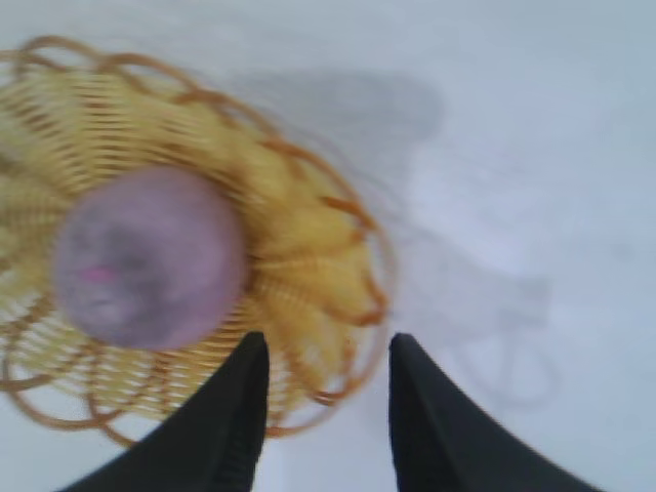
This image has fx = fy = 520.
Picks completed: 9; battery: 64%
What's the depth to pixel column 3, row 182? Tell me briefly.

0.195 m.

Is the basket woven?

Yes, the basket is woven.

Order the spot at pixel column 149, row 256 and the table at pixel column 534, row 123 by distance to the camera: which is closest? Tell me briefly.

The spot at pixel column 149, row 256.

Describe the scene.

A yellowish-brown woven basket with a looped rim sits on a pale surface, holding a rounded, dull purple object with a pinkish spot. Two dark gripper fingers reach in from the bottom edge, and soft shadows fall on the surface to the right. The image is blurry.

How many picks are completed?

9 picks

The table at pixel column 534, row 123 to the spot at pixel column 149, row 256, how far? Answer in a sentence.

They're about 0.153 m apart.

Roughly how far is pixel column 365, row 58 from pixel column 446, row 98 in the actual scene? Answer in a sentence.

They're about 0.036 m apart.

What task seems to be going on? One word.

Picking

